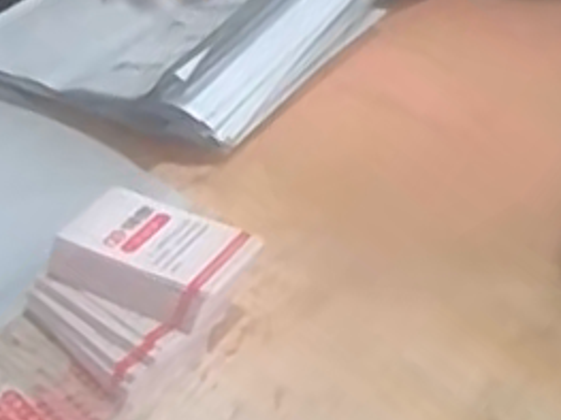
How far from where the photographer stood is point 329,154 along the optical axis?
2.675ft

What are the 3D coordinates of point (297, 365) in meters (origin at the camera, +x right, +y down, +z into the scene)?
(0.009, 0.084, 0.668)

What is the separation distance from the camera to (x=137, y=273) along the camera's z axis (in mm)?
676

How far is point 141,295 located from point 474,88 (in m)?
0.320

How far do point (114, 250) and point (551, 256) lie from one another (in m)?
0.247

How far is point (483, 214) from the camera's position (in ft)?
2.425

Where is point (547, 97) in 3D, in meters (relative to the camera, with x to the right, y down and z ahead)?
(0.186, -0.079, 0.846)

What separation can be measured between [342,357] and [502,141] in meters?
0.220

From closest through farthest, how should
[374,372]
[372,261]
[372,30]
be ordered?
[374,372]
[372,261]
[372,30]

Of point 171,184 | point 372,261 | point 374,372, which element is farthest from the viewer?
point 171,184

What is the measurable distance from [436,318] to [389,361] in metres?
0.038

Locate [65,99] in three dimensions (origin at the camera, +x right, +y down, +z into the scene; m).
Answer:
(-0.153, -0.079, 0.873)

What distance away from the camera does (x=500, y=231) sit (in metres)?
0.723

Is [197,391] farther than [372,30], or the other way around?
[372,30]

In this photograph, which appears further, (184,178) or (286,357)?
(184,178)

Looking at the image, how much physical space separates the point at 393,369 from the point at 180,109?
24.6 centimetres

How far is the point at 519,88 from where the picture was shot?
867 millimetres

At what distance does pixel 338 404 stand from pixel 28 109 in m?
0.366

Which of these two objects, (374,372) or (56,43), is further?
(56,43)

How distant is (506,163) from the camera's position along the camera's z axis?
787mm

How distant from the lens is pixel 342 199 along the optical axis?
2.538ft

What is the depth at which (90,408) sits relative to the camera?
2.162ft

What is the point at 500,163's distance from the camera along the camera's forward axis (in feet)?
2.581
